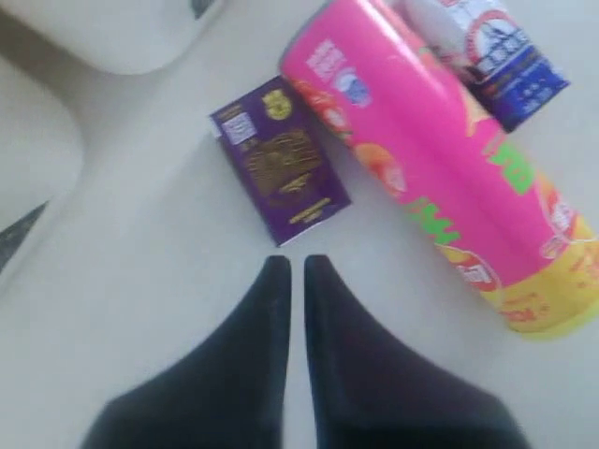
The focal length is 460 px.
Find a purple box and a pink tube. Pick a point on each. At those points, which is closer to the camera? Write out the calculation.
Purple box: at (279, 159), depth ≈ 26.1 cm
Pink tube: at (440, 159), depth ≈ 23.3 cm
Compare the depths: 23.3 < 26.1
Answer: pink tube
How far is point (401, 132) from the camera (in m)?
0.234
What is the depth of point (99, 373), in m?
0.289
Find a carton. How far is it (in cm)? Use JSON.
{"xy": [496, 56], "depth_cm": 25.1}
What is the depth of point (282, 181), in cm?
26.1
